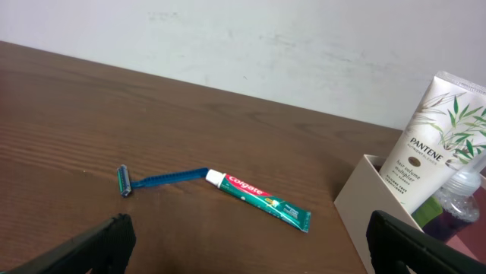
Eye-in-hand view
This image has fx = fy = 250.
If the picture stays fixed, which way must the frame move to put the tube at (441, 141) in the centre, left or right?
right
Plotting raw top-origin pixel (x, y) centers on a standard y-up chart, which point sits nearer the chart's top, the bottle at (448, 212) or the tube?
the bottle
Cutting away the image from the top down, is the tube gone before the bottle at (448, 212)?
yes
